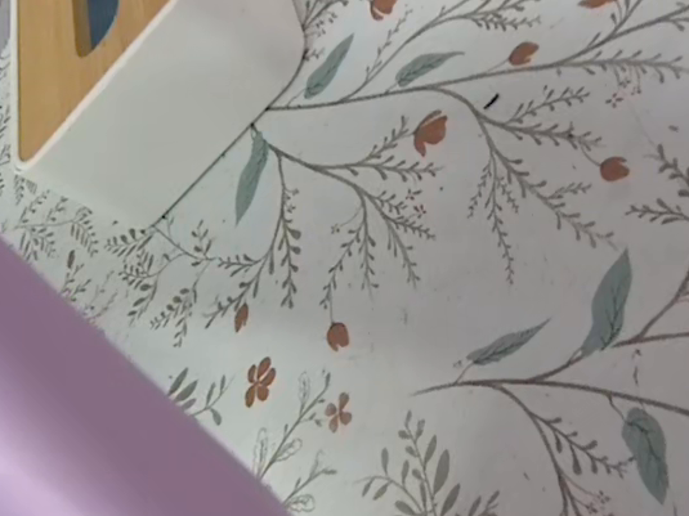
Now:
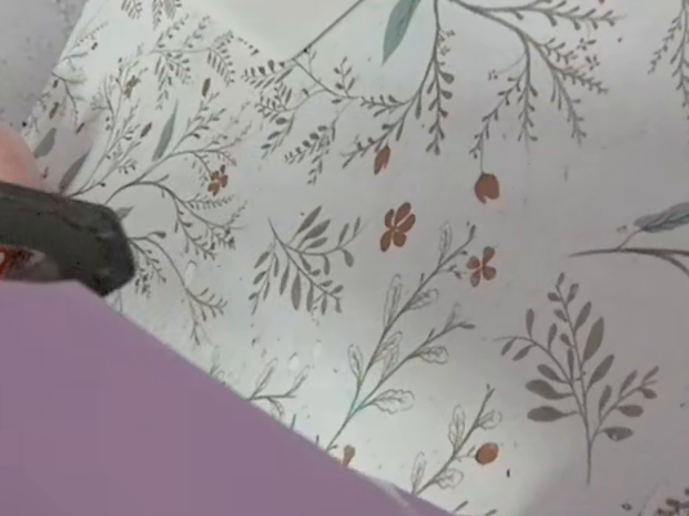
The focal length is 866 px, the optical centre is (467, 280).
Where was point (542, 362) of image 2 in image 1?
[399, 498]
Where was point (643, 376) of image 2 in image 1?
[486, 501]
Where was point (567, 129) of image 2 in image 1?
[403, 274]
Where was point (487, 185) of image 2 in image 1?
[337, 334]
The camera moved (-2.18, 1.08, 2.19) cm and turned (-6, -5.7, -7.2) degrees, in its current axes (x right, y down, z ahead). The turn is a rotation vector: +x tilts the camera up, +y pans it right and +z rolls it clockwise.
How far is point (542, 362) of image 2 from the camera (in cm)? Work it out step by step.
Match in image 1: (399, 498)
Lens distortion: small, but non-square pixels can throw off triangulation
Estimated depth ≈ 24.5 cm
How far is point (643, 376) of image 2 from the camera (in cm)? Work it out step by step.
Match in image 1: (486, 501)
Lens distortion: small, but non-square pixels can throw off triangulation
Estimated depth ≈ 22.3 cm
